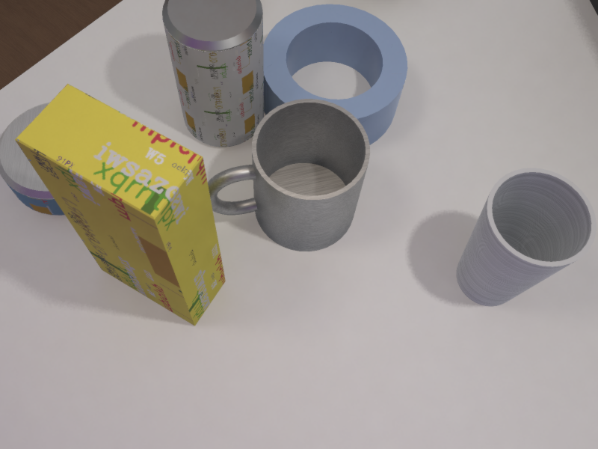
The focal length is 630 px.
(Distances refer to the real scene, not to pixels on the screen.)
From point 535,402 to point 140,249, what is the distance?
0.936 ft

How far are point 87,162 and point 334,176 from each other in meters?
0.237

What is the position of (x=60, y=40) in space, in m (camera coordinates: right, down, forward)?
(-0.649, -0.501, 1.701)

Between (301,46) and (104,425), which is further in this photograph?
(301,46)

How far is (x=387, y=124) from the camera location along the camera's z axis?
50.9 centimetres

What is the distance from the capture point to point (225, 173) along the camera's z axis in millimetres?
412

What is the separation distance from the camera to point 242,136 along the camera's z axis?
0.496 metres

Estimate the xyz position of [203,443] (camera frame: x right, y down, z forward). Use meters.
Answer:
(-0.062, 0.143, 0.409)

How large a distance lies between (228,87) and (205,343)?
17.9cm

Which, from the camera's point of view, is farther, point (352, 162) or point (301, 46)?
point (301, 46)

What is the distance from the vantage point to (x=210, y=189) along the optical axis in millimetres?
419

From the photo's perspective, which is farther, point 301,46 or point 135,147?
point 301,46

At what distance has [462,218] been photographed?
488 mm

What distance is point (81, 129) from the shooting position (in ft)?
0.996

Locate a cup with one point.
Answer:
(531,227)

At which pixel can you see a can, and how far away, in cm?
(217, 66), 41.4 cm

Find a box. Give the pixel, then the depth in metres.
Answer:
(130,200), 0.288 metres

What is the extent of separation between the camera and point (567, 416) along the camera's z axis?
427 millimetres

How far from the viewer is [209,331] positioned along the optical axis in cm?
44.1

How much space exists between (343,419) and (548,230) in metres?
0.186
